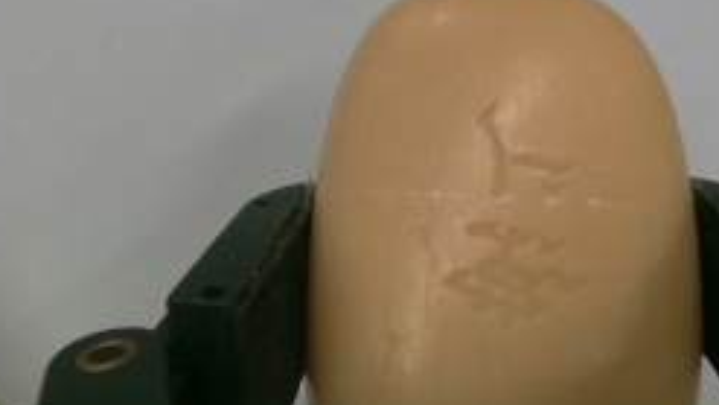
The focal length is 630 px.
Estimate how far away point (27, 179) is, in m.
0.169
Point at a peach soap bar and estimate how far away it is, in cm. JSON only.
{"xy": [507, 327], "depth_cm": 7.4}
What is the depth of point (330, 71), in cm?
18.4
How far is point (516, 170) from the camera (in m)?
0.079
